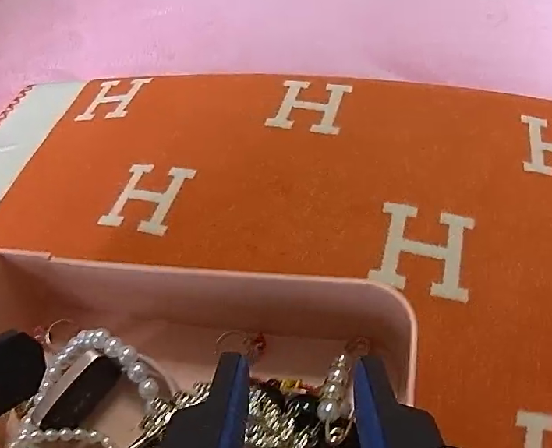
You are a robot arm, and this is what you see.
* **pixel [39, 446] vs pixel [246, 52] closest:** pixel [39, 446]
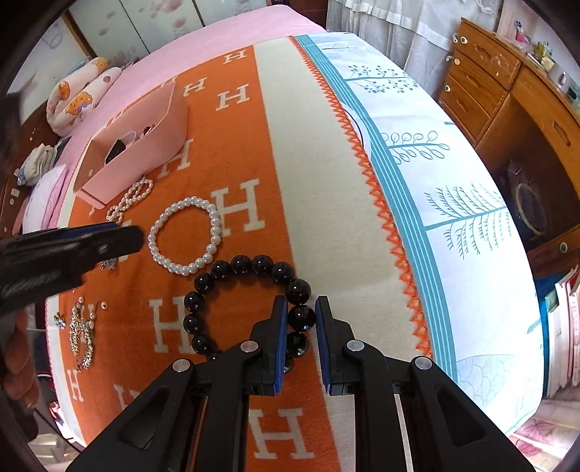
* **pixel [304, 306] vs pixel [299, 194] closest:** pixel [304, 306]
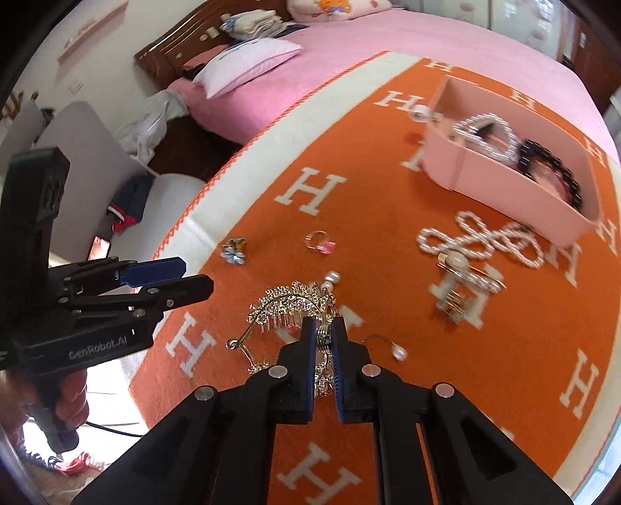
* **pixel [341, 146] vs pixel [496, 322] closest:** pixel [496, 322]
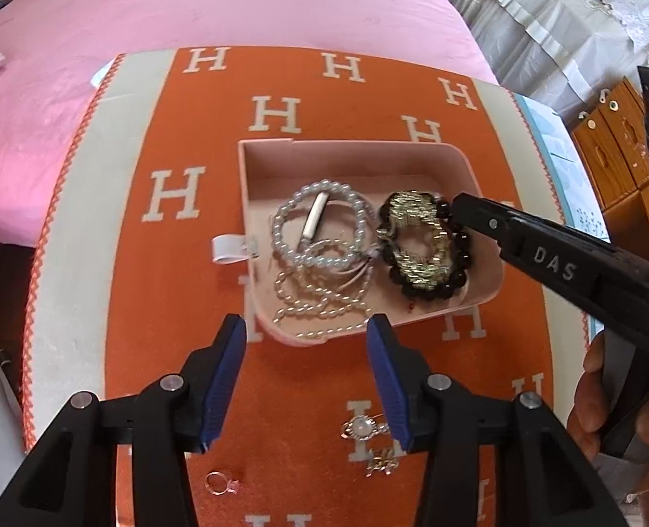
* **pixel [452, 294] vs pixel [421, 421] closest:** pixel [421, 421]
